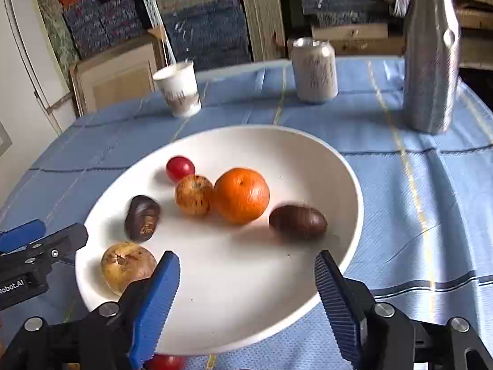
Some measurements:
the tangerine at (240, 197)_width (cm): 4.5
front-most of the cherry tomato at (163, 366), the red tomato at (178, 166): cherry tomato
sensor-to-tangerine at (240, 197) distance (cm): 21.6
